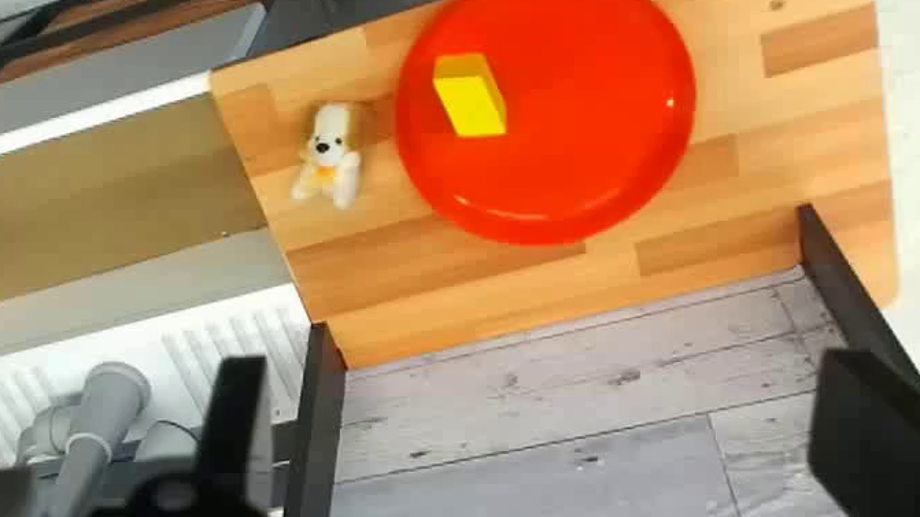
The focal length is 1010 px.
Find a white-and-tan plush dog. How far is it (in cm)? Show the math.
Location: (331, 161)
Edges: (323, 194), (342, 103)
Size in the image = sqrt((342 - 323)^2 + (194 - 103)^2) = 93 px
Real size: about 5.9 cm
Depth = focal length * real size / size in the image = 1010 * 5.9 / 93 = 64.1 cm
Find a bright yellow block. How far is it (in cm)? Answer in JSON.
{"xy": [465, 85], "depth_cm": 56.9}
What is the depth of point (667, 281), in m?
0.690
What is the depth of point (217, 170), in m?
0.776
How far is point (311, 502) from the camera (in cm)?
63.7
